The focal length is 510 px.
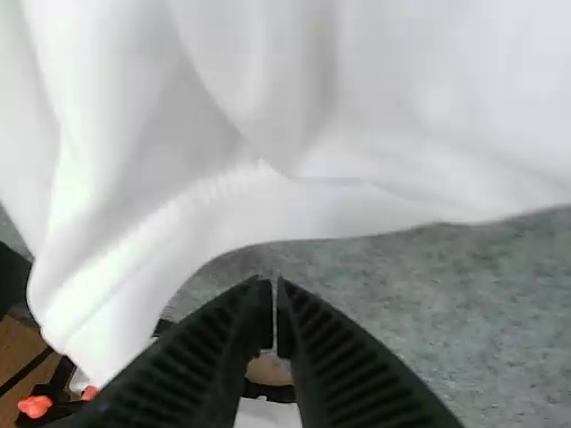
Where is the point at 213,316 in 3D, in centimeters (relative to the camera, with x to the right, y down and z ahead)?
(-1.6, 2.2, 11.1)

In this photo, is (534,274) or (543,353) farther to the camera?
(543,353)

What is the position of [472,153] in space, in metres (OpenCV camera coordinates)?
(0.044, -0.014, 0.121)

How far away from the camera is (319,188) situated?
133 millimetres

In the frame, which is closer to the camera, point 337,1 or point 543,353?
point 337,1

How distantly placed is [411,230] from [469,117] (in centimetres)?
4.0

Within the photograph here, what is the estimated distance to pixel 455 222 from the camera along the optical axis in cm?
13.7

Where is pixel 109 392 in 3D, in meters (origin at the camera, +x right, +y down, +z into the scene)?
(-0.031, 0.031, 0.090)

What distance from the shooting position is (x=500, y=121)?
113mm

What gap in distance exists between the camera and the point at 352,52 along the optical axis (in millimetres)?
108

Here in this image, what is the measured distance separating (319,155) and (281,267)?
0.05m

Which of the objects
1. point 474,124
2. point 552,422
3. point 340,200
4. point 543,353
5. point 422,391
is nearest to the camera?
point 422,391

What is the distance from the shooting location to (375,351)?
102mm

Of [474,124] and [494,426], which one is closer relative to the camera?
[474,124]

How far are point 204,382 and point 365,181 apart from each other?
0.06m

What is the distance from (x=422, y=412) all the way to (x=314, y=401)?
0.77 inches

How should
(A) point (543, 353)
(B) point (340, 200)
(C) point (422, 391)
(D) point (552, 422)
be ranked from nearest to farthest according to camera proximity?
(C) point (422, 391)
(B) point (340, 200)
(A) point (543, 353)
(D) point (552, 422)

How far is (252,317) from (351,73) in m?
0.06

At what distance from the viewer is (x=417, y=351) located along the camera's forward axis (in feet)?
0.62

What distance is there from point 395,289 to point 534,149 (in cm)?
6.6

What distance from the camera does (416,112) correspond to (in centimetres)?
11.6

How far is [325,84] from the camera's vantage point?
0.373 ft

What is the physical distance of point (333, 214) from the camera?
0.14 meters
